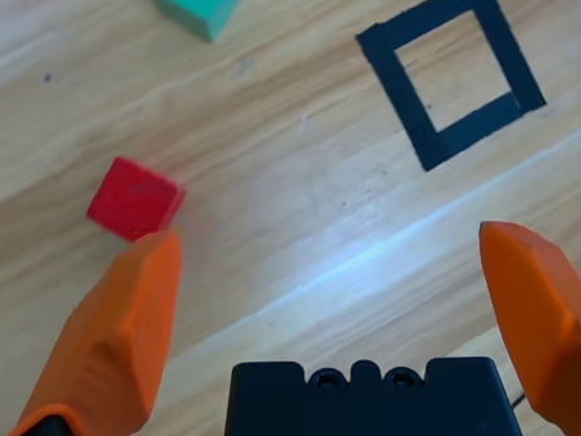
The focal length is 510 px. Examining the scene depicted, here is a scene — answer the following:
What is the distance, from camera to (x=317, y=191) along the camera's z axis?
337 millimetres

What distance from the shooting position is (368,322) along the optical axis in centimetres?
34.2

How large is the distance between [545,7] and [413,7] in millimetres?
97

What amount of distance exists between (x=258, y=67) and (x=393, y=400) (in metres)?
0.289

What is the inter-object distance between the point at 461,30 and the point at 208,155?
0.193m

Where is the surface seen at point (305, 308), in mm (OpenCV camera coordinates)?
(10, 60, 338)

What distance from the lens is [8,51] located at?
0.317m

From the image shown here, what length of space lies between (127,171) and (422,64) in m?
0.206

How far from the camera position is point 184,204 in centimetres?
32.9

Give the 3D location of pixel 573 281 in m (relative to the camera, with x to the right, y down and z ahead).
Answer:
(0.059, 0.013, 0.103)

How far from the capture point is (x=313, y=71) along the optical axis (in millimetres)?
335

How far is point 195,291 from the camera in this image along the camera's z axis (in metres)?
0.331

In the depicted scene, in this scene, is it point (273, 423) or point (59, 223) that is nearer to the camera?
point (273, 423)

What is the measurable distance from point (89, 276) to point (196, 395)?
10.4cm

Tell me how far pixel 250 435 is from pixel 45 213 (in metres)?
0.294

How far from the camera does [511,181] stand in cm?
34.9

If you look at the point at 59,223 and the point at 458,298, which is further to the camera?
the point at 458,298

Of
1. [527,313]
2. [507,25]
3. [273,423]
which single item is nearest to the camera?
[273,423]

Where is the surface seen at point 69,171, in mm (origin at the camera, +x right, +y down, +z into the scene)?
(-140, -30, 322)

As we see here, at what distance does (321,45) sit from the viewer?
335 mm

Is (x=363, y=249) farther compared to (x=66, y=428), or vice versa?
(x=363, y=249)

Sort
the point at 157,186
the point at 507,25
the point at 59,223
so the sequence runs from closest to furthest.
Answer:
the point at 157,186 → the point at 59,223 → the point at 507,25

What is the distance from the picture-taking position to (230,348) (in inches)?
13.15
